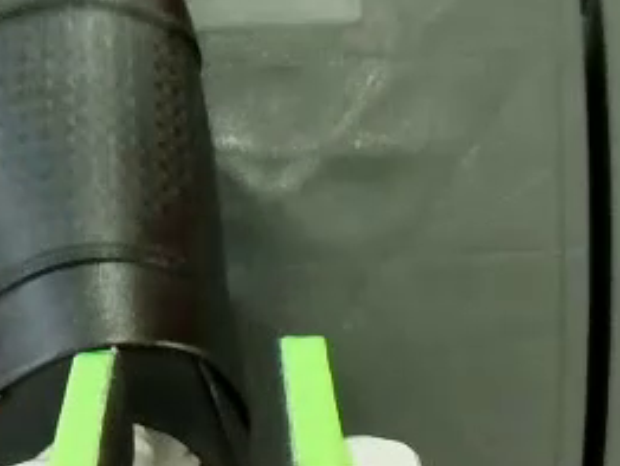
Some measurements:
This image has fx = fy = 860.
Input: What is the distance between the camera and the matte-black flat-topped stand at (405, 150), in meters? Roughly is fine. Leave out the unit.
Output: 0.27
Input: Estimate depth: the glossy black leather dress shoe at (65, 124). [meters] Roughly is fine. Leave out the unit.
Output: 0.21
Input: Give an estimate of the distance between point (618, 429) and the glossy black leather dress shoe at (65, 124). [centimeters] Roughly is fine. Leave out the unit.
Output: 22
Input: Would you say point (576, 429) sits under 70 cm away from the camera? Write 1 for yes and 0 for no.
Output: 1
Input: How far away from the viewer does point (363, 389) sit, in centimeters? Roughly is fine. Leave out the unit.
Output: 28
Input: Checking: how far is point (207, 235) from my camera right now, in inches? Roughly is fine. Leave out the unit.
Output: 9
